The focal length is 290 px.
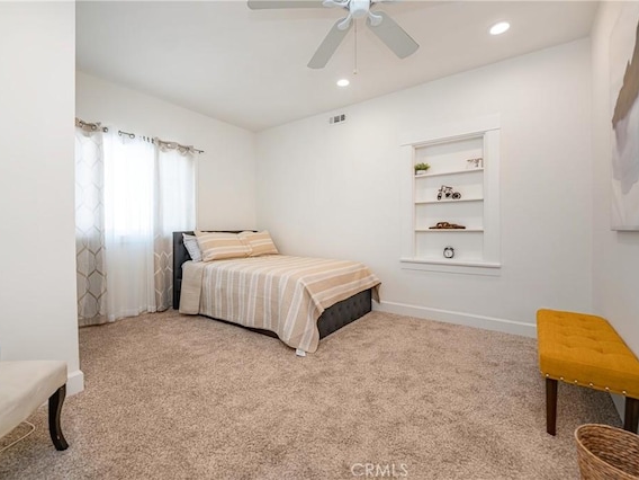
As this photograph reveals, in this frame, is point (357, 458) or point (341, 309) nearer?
point (357, 458)

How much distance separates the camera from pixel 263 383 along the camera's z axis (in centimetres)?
193

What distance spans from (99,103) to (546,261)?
4747 mm

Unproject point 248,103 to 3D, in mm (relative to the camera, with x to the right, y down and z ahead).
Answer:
(-923, -1747, 3685)

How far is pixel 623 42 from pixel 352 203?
2.60 m

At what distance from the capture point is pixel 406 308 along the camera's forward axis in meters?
3.49

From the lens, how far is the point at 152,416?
1559mm

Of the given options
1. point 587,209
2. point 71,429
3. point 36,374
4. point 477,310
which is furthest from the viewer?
point 477,310

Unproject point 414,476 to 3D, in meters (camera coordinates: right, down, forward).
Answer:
(0.39, 0.98, 1.24)

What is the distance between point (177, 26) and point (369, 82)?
1952 millimetres

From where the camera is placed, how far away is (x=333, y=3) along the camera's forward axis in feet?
5.65

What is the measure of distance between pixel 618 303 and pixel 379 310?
219 cm

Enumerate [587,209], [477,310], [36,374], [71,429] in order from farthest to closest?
1. [477,310]
2. [587,209]
3. [71,429]
4. [36,374]

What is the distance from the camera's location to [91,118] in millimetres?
2967

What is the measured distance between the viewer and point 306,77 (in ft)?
10.1

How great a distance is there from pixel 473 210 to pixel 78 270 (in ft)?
13.6

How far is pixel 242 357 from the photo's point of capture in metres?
2.32

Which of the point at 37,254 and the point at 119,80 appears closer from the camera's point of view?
the point at 37,254

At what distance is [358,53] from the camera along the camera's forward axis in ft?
8.77

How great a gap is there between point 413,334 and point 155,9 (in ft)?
11.2

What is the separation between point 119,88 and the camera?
10.4ft

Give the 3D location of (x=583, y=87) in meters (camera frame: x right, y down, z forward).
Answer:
(2.24, -1.30, 2.60)
